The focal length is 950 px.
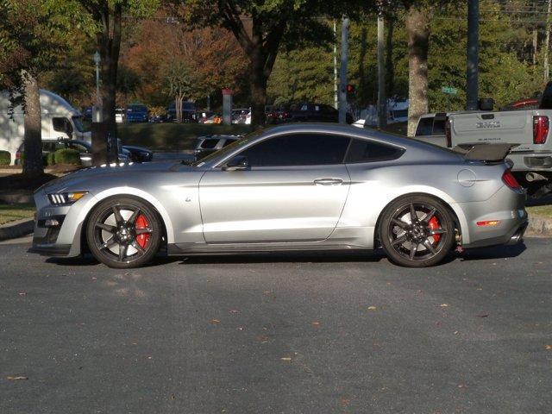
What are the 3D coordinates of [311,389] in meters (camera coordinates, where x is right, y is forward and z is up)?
(0.21, 5.59, -1.08)

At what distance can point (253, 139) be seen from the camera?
9.70 meters

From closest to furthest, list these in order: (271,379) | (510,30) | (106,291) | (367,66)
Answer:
(271,379)
(106,291)
(367,66)
(510,30)

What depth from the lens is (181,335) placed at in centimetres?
688

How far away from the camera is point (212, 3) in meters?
25.7

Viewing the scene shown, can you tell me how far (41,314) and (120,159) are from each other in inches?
1080

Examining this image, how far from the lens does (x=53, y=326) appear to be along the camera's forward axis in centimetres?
721

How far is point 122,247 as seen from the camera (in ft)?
31.4

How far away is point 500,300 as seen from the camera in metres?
8.03

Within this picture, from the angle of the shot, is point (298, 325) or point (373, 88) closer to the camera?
point (298, 325)

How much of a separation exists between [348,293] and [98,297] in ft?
7.19

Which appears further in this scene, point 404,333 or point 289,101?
point 289,101

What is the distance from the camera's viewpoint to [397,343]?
6617 millimetres

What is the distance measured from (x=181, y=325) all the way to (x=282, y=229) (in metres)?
2.43

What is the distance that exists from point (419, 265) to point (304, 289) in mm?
1545

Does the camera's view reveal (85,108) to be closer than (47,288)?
No

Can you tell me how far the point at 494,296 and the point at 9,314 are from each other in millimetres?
4088

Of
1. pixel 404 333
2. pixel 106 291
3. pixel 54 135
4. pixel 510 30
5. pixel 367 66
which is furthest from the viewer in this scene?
pixel 510 30

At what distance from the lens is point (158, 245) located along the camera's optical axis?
9508 millimetres

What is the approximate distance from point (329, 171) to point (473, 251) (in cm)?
237

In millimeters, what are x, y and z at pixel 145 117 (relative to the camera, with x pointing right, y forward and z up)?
(-9961, 72062, 6805)

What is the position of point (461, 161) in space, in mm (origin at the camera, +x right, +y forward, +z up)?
(1893, 9625, 461)

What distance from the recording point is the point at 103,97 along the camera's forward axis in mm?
23828
